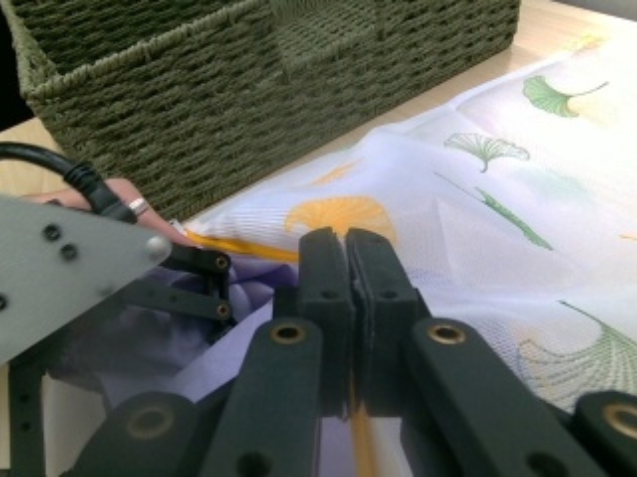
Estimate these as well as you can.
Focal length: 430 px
Q: How far back from the lens is the point at (100, 110)?
A: Depth: 0.246 meters.
Q: Which is further off, the point at (259, 161) or the point at (150, 326)?
A: The point at (259, 161) is the farther one.
Q: I want to know how far the point at (52, 128) is from the camera.
A: 0.238 meters, roughly.
Q: What's the range from the camera to the point at (532, 235)?
A: I'd estimate 0.254 meters.
Q: how far away is the point at (96, 78) from the camera in this shot
A: I'd say 0.235 meters.
Q: Compute the depth of the point at (285, 362) in camera coordinates.
A: Close to 0.063 meters.
